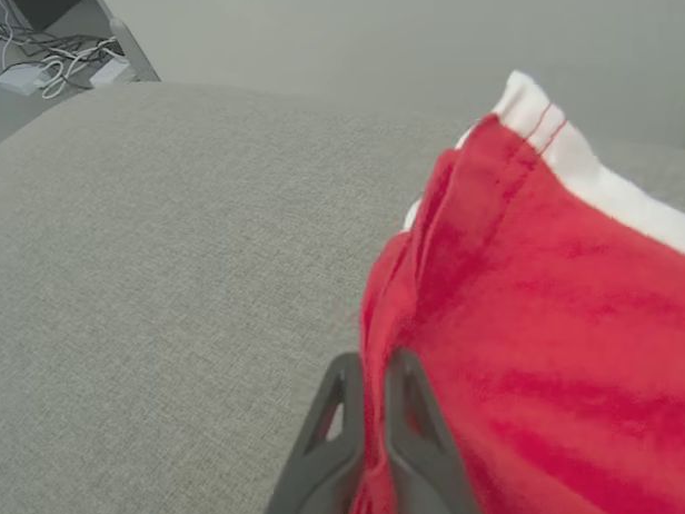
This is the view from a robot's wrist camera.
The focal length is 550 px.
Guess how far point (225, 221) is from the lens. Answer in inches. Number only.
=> 12
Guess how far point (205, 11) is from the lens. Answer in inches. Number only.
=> 34
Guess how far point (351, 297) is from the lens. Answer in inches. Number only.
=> 10
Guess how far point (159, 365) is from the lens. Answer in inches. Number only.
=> 10
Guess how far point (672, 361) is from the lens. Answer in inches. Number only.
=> 5
